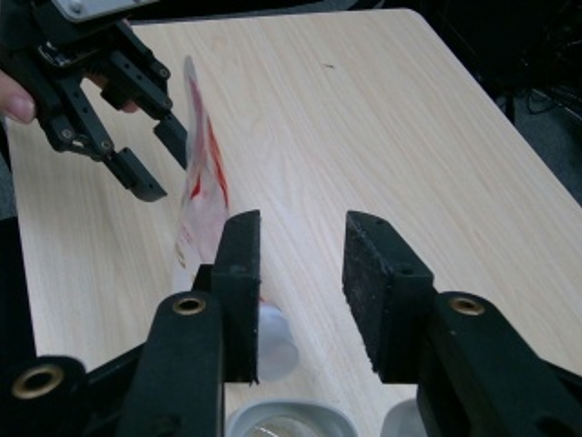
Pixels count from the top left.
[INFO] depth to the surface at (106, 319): 30.4 centimeters.
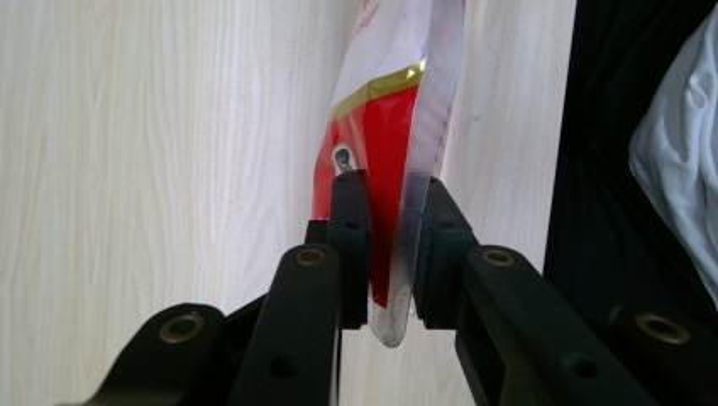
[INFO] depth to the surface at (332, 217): 8.9 centimeters.
